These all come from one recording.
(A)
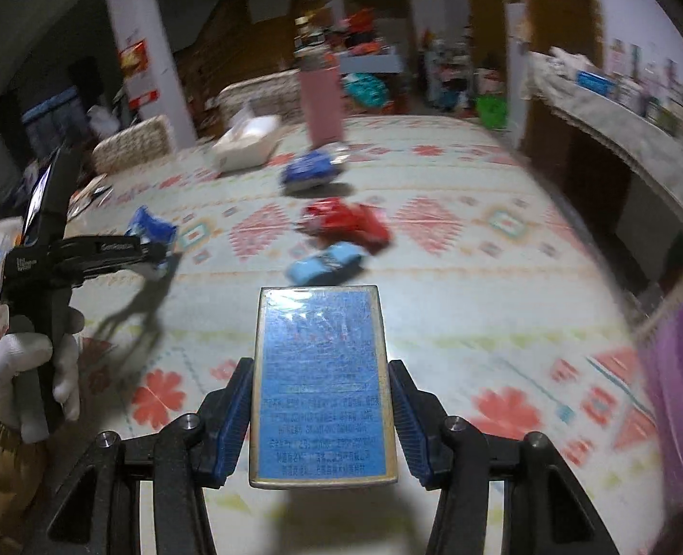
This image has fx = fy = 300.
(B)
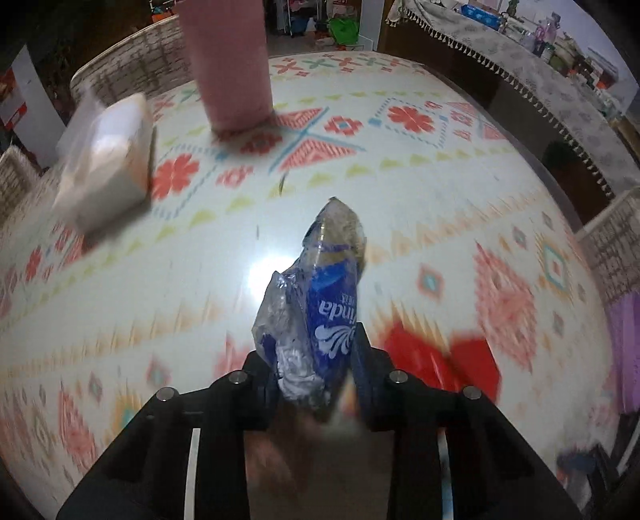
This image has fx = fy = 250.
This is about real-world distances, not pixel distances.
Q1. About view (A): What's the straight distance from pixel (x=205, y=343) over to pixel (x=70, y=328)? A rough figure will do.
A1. roughly 12cm

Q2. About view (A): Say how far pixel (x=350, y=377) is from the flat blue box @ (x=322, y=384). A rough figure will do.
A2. The distance is about 1cm.

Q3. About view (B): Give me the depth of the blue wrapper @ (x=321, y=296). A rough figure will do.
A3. 10cm from the camera.

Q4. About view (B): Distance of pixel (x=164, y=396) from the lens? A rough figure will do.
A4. Looks like 6cm.

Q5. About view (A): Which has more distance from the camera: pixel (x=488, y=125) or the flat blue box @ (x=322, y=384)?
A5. Pixel (x=488, y=125) is more distant.

